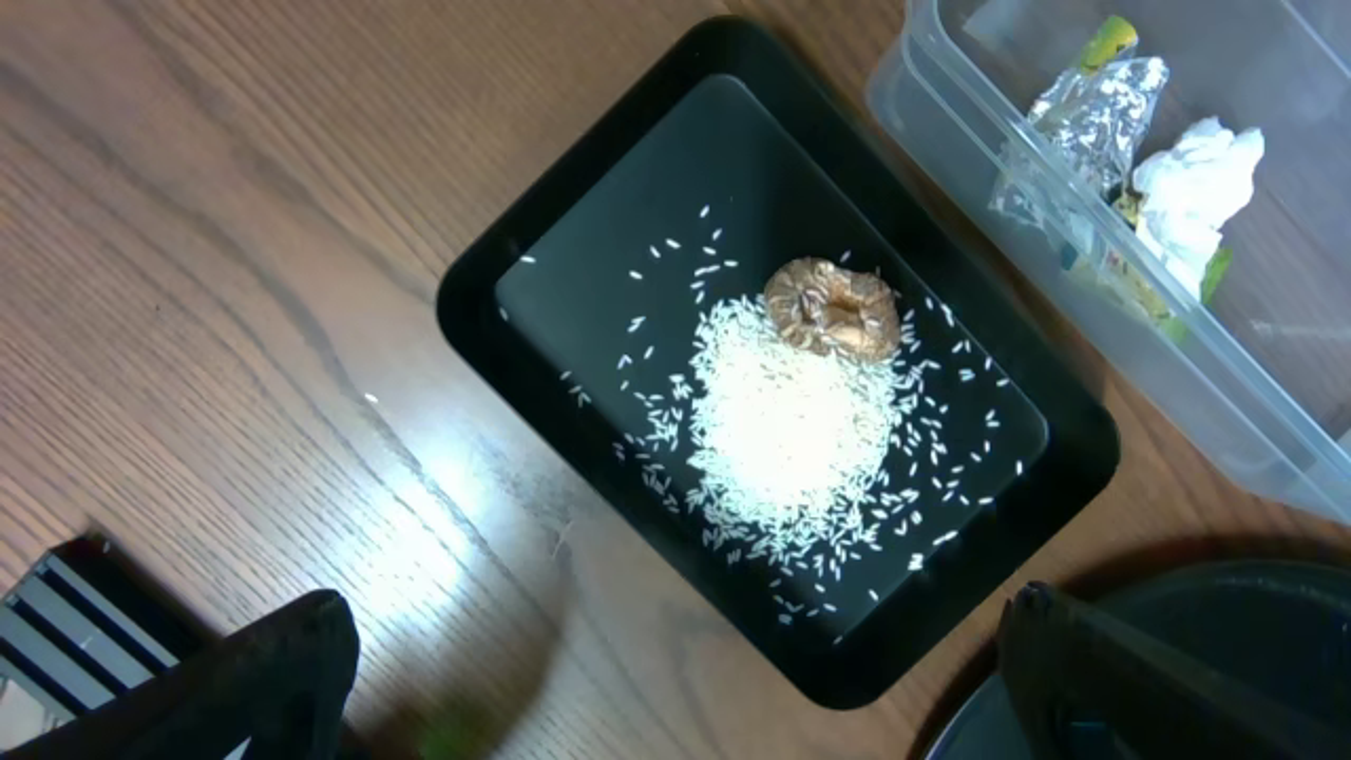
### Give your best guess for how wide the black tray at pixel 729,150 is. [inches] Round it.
Approx. 8 inches

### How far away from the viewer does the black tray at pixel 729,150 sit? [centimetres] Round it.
Approx. 32 centimetres

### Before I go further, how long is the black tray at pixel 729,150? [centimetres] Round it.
Approx. 28 centimetres

